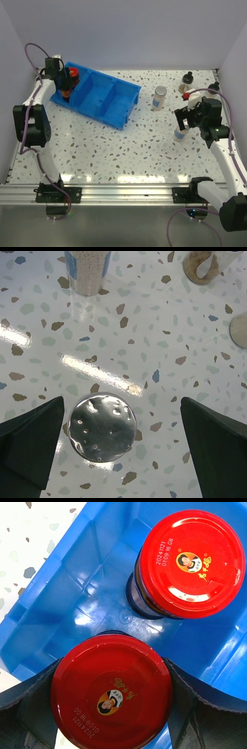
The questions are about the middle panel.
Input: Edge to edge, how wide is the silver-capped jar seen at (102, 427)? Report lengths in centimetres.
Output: 5.6 cm
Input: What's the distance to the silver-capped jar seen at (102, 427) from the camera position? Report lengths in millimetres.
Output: 164 mm
